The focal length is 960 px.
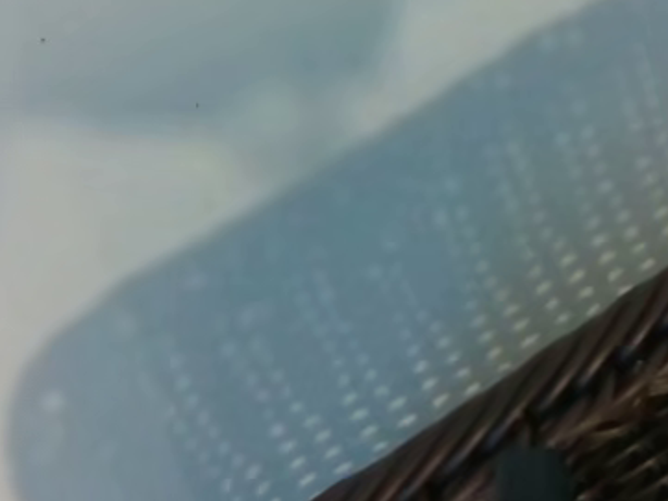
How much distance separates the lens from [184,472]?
0.23 m

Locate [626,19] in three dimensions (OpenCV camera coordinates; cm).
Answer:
(8.2, -6.5, 26.0)

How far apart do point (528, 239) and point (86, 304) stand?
0.11 meters

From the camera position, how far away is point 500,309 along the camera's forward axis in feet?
0.82

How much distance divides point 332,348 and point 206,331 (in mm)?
31

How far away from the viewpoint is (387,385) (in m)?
0.24

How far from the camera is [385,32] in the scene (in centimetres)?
25.2

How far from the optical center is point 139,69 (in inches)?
9.39

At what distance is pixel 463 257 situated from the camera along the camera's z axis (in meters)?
0.25

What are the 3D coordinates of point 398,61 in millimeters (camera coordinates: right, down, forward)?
(17, -50, 252)

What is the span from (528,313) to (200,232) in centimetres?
8.7

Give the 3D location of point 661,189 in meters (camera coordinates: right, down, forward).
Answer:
(0.090, -0.017, 0.257)

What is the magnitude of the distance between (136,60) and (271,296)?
6.7cm

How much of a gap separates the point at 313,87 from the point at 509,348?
0.279 ft

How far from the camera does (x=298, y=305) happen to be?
9.51 inches

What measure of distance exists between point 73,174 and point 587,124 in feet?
0.44

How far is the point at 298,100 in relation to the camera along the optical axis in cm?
24.8

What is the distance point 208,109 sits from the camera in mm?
241
